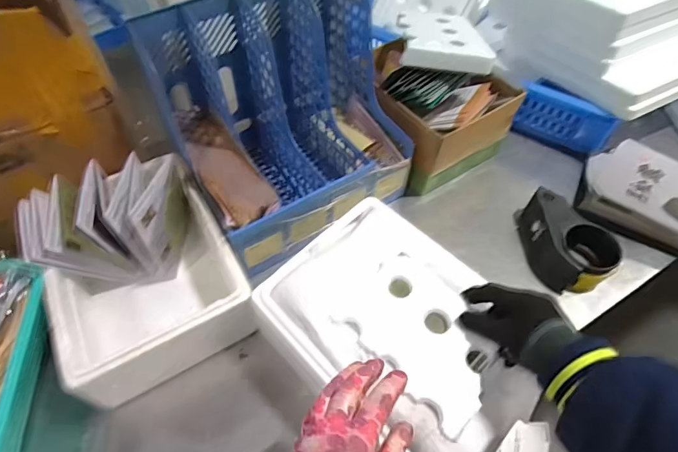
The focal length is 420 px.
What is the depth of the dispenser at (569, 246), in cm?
64.4
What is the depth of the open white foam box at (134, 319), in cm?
59.1
